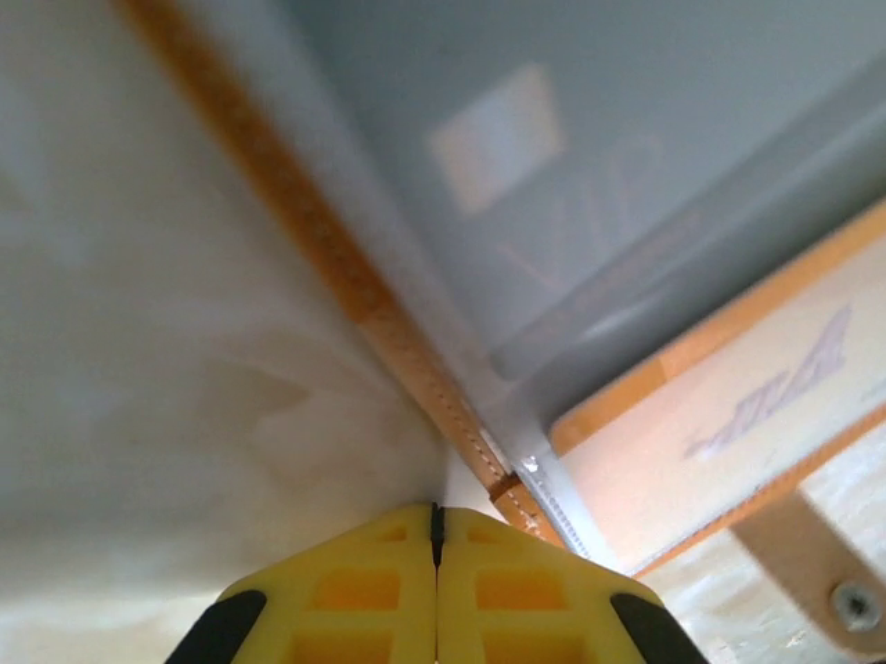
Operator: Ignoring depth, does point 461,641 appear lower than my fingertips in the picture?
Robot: yes
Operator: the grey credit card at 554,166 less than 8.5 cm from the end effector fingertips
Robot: yes
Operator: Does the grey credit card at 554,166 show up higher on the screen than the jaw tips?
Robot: yes
